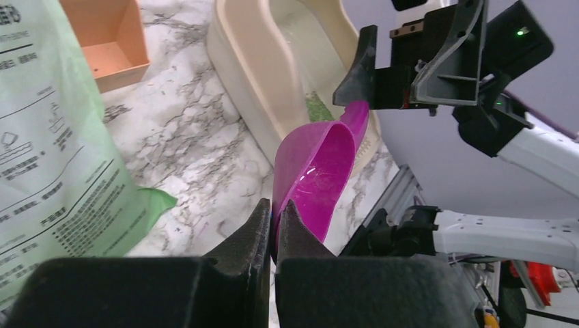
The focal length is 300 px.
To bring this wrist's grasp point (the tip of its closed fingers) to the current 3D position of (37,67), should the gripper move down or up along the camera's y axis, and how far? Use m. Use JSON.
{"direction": "up", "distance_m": 0.093}

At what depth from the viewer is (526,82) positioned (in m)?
0.605

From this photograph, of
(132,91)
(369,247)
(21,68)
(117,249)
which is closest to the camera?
(21,68)

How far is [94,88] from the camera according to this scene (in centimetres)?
27.5

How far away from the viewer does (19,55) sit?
0.202m

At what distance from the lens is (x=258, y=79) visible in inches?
16.80

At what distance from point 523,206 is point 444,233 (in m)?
0.386

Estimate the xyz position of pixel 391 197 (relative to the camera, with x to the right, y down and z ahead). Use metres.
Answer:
(0.246, 0.073, 0.733)

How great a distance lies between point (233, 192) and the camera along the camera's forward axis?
17.64 inches

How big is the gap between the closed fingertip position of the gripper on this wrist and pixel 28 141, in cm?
18.1

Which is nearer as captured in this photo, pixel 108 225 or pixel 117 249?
pixel 108 225

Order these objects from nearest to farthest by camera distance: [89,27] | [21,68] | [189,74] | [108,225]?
1. [21,68]
2. [108,225]
3. [89,27]
4. [189,74]

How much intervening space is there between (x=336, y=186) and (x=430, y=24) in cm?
22.6

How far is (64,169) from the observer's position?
22.6 cm

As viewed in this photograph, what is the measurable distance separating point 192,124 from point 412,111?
1.873 feet

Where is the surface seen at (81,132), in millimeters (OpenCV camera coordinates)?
(-187, -31, 259)

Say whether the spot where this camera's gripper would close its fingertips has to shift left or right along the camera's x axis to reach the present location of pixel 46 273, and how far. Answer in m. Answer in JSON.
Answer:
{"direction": "left", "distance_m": 0.021}

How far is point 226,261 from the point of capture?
7.4cm

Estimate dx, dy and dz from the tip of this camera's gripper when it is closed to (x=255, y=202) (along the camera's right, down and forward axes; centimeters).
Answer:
(-5.1, 3.7, 31.9)

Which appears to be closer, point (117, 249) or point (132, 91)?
point (117, 249)

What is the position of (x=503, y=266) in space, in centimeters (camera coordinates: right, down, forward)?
(93.2, 43.8, 128.9)

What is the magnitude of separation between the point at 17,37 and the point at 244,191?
1.018 feet

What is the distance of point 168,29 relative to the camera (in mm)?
463

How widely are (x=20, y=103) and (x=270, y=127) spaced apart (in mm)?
284

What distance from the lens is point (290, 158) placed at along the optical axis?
16.1cm

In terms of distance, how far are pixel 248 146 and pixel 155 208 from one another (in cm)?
19.6

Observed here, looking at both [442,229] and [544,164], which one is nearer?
[544,164]
